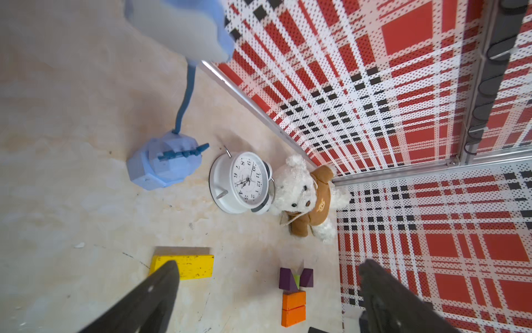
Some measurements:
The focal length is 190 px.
camera range to the yellow block at (194,266):
11 inches
the yellow block at (194,266) left or right of hand:
left
